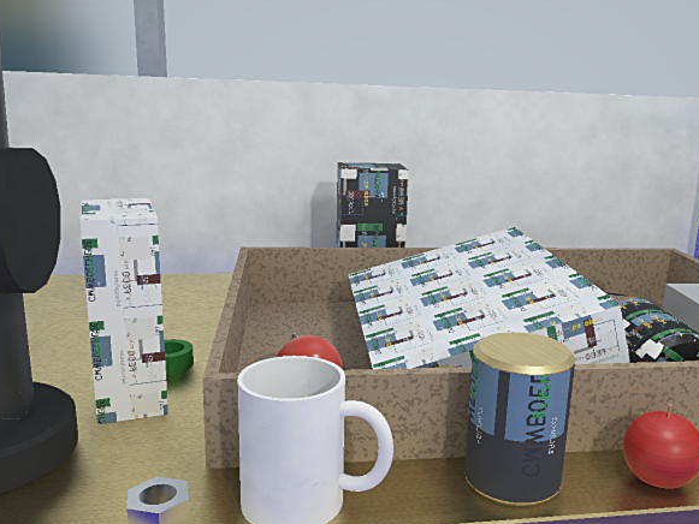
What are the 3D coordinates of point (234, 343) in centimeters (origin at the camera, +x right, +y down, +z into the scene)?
(-11.0, 7.8, 68.6)

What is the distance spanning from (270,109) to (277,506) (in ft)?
2.338

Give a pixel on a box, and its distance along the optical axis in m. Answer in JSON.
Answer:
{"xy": [124, 308], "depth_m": 0.600}

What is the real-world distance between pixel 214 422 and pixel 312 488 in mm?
109

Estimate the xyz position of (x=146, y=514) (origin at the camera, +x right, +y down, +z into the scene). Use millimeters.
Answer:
(-131, 164, 467)

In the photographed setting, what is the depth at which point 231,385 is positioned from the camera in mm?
536

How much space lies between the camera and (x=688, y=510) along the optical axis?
50.0 cm

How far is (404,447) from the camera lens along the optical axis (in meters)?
0.562

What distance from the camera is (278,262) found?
91.6cm

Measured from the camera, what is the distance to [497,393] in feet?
1.590

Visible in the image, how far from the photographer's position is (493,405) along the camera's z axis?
489 mm

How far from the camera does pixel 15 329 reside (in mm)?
533

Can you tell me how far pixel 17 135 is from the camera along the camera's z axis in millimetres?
1041

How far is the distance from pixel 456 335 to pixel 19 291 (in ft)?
1.121
